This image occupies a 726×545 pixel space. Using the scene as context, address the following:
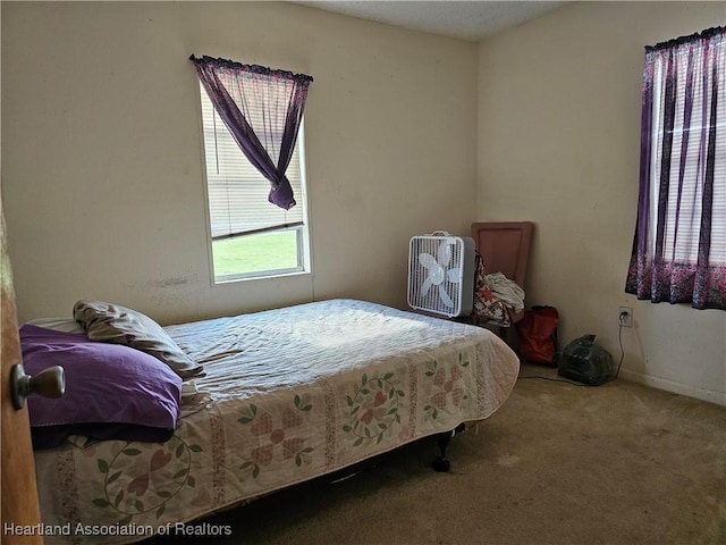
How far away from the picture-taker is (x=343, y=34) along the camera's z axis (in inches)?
131

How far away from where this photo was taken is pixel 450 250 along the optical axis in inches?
120

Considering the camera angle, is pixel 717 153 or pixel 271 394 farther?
pixel 717 153

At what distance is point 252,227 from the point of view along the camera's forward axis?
312 centimetres

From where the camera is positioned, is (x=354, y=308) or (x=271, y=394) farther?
(x=354, y=308)

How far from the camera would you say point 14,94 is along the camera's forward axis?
2340 millimetres

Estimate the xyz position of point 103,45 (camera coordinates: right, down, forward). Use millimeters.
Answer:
(-1386, -1210, 2529)

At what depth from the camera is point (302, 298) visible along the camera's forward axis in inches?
131

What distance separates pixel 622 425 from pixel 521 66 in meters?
2.70

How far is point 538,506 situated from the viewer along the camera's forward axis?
1883 mm

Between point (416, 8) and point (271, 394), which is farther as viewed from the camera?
point (416, 8)

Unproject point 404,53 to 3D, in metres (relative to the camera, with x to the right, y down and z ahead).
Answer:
(0.32, -1.68, 3.65)

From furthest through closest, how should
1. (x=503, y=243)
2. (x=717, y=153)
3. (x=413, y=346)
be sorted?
(x=503, y=243)
(x=717, y=153)
(x=413, y=346)

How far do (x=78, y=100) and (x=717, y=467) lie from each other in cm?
358

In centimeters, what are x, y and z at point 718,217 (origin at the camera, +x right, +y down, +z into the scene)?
(199, -31, 265)

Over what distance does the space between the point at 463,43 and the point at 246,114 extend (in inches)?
81.7

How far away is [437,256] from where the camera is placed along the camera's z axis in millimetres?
3193

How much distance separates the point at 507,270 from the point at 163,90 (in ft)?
9.02

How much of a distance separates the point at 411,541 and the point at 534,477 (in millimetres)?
704

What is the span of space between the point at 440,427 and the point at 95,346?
1.41 metres

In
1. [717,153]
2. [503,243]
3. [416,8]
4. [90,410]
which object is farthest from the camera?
[503,243]

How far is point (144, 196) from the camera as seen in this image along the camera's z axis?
8.87 feet

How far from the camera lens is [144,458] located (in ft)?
4.42
